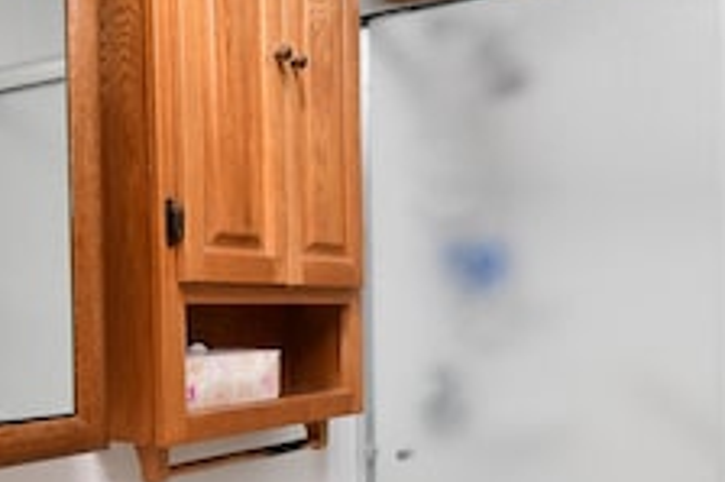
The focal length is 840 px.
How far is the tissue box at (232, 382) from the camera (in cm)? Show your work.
Opposite edges: (184, 377), (281, 377)
Real span ≈ 14.2 cm
Span in pixels = 281 − 184 = 97 px
Distance from the camera = focal length × real span / span in pixels = 840 × 14.2 / 97 = 123.0 cm
